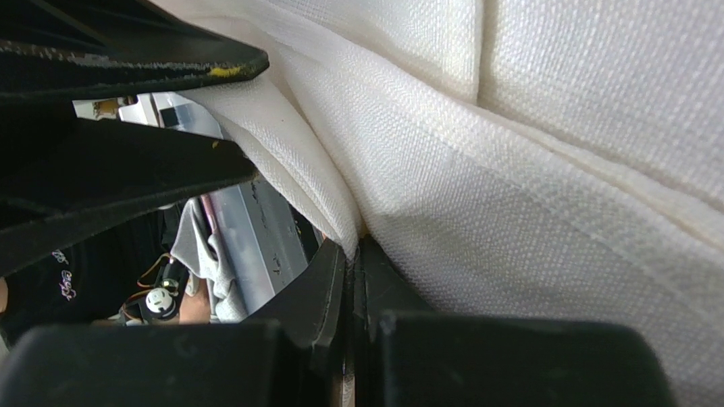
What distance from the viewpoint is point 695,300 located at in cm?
6.4

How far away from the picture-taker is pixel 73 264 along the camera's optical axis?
0.848 metres

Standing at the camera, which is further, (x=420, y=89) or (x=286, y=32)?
(x=286, y=32)

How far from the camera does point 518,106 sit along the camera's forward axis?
83 mm

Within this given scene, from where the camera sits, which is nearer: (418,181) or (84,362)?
(84,362)

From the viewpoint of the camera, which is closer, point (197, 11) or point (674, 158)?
point (674, 158)

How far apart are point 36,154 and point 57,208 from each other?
3.2 centimetres

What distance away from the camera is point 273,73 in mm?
144

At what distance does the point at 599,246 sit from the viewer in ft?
0.241

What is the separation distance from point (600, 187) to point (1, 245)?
0.144 meters

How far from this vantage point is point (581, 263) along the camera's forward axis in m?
0.078

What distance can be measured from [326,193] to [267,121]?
0.096ft

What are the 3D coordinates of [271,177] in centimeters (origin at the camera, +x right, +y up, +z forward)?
(-2.8, 0.8, 13.4)

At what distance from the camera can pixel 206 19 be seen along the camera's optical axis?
152 millimetres

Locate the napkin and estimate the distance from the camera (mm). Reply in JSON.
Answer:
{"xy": [583, 152], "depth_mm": 74}

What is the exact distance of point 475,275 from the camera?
3.97 inches

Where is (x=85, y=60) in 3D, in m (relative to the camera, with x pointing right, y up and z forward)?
(-0.066, 0.034, 0.101)

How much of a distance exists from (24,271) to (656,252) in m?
0.993
